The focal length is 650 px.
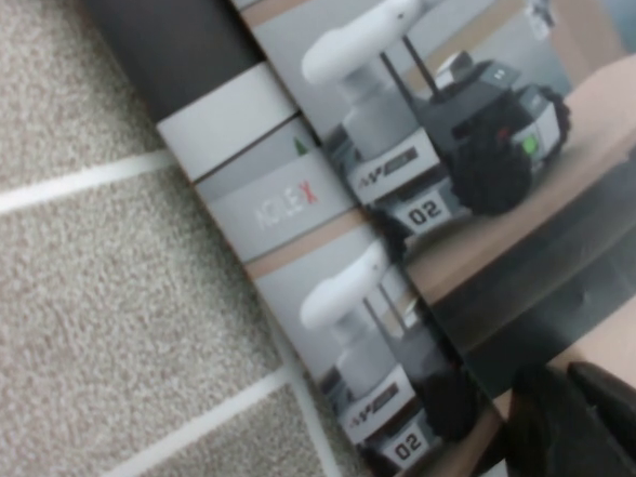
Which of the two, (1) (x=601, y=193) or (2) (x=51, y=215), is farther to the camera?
(1) (x=601, y=193)

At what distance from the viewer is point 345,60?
0.085m

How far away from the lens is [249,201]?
8.3 centimetres

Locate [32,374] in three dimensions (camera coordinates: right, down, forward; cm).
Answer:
(-3.1, 1.5, 7.2)

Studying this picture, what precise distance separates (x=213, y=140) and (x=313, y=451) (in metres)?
0.047

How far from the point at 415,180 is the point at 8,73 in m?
0.053

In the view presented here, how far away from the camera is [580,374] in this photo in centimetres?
10.5

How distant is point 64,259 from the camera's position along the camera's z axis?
0.246 ft

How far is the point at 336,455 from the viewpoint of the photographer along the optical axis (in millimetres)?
97

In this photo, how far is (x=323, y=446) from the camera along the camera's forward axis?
0.095 metres

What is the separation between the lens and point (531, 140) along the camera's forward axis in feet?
0.307

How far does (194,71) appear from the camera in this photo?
0.078 m

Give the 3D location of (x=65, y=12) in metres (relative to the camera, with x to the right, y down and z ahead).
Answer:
(-0.030, -0.027, 0.078)

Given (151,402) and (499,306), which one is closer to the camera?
(151,402)

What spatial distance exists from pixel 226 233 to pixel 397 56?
3.2 cm

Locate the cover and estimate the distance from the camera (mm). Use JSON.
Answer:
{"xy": [428, 163], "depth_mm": 91}
